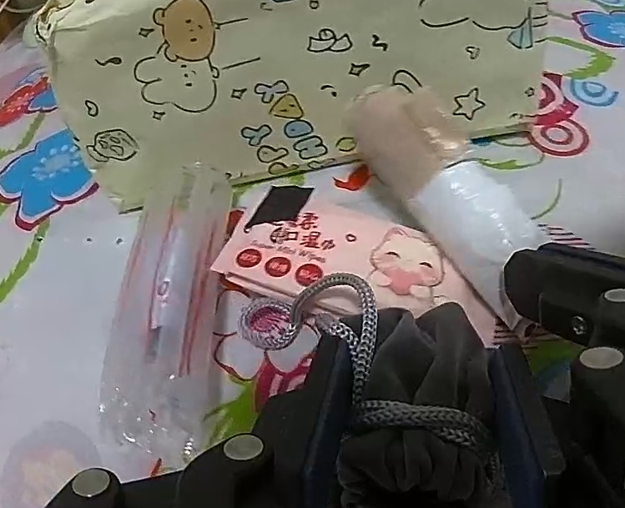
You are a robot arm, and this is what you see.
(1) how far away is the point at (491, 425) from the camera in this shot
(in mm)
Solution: 104 mm
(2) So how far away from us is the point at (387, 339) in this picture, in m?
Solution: 0.123 m
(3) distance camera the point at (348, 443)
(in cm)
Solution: 10.5 cm
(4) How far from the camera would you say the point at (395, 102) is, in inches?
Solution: 7.2 in
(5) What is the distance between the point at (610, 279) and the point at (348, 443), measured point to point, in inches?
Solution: 2.7 in
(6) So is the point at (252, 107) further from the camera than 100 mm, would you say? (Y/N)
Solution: Y
